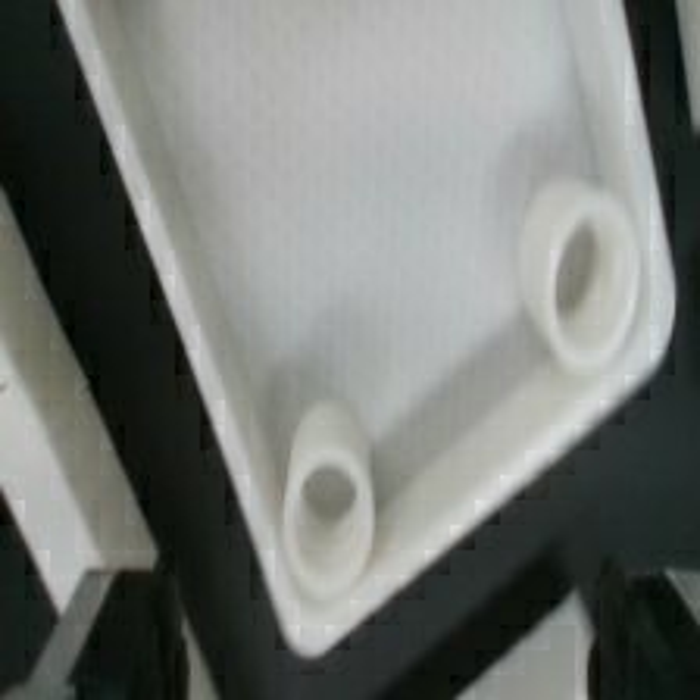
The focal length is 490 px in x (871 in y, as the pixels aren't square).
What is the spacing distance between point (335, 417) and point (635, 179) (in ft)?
0.41

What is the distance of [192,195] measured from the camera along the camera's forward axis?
18.8 centimetres

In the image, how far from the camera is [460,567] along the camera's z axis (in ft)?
0.72

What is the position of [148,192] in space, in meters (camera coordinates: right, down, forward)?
(-0.073, -0.030, 0.174)

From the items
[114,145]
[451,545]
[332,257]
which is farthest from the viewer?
[451,545]

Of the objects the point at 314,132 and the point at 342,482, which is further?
the point at 342,482

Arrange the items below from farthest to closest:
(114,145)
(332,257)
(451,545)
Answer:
(451,545), (332,257), (114,145)

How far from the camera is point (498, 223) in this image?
19.4 centimetres

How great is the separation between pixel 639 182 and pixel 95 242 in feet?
0.67

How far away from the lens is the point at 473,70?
0.605ft

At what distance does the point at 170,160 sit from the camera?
18.5cm

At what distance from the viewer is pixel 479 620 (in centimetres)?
22.5

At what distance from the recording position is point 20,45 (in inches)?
7.00

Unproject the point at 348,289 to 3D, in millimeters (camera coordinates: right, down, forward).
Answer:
(-3, -12, 196)

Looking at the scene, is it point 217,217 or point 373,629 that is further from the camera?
point 373,629

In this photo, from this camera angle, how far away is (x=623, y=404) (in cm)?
21.0

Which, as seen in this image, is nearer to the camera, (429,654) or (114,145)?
(114,145)

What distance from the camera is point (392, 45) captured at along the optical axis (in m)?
0.18

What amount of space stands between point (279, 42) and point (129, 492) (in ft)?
0.38

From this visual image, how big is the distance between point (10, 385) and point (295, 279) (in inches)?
3.94

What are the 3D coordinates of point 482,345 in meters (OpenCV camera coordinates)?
(0.052, 0.000, 0.202)

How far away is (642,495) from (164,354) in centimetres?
20.7

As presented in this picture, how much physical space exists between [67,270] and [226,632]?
0.352 ft
